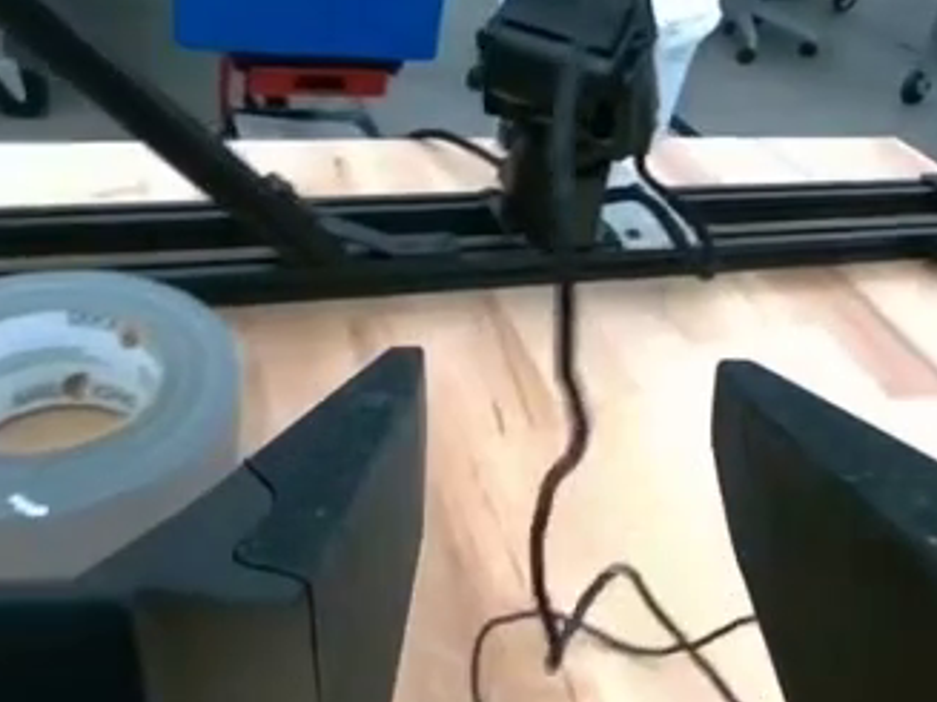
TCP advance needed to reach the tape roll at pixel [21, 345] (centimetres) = 22.4
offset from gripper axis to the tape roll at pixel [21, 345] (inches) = left 7.6, down 4.3
